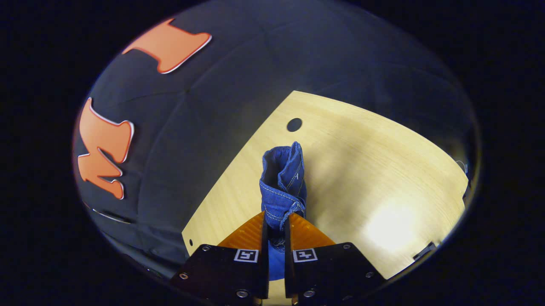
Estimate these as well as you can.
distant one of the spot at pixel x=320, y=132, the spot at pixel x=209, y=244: the spot at pixel x=209, y=244
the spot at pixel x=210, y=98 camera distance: 29.9 cm
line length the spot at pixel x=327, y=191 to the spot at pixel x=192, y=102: 38.9 cm
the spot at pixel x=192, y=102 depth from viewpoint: 27.2 cm
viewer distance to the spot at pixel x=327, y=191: 24.6 cm
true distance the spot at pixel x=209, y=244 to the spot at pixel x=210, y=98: 57.9 cm
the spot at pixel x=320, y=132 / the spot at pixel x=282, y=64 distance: 29.3 cm
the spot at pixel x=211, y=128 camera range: 36.3 cm
